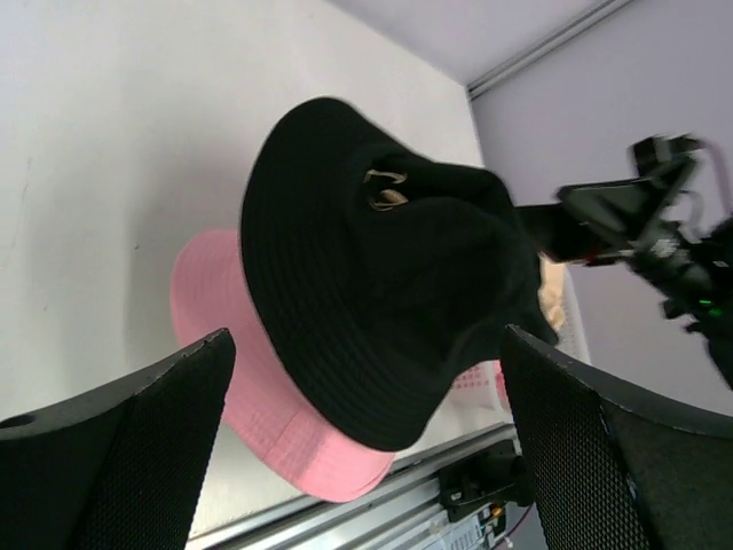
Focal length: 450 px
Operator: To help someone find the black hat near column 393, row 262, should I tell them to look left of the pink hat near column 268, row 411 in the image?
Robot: no
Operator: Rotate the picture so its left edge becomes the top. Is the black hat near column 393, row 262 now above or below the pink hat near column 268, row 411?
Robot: below
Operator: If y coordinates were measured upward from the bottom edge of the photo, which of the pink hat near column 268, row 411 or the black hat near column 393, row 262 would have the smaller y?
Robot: the pink hat
